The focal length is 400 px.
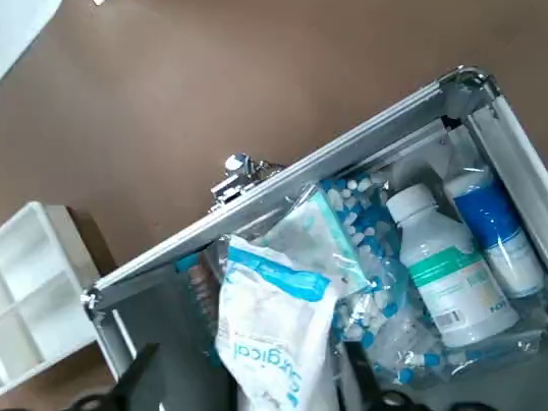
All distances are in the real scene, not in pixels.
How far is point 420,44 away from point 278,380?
24.5cm

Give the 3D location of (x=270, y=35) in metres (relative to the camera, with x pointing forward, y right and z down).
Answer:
(0.311, -0.003, -0.134)

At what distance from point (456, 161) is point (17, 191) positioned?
1.410 ft

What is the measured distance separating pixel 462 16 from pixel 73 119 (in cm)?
34.9

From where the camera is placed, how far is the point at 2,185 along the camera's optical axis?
17.01 inches

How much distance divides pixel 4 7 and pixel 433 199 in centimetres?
46.4

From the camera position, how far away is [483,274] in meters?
0.225

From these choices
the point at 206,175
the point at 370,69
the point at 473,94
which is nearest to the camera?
the point at 473,94

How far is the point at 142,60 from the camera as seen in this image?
1.164 ft

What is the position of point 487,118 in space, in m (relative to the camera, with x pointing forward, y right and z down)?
(0.160, 0.087, -0.035)

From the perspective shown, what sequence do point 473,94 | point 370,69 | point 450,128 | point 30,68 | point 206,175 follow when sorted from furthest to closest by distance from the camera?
point 30,68 → point 206,175 → point 370,69 → point 450,128 → point 473,94

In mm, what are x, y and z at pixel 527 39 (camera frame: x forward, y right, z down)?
(251, 162, -106)

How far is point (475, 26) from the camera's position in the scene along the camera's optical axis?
0.261 metres

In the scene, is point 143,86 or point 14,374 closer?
point 143,86

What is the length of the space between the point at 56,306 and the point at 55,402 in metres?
0.113

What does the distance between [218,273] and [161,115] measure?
0.494ft

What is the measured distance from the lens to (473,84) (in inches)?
6.18

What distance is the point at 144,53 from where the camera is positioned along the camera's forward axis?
353 mm

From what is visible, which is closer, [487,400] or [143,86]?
[487,400]

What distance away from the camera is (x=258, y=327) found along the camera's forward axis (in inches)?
9.41

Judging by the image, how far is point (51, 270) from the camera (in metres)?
0.409

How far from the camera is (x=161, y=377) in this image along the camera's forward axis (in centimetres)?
13.7

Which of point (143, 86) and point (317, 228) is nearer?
point (317, 228)
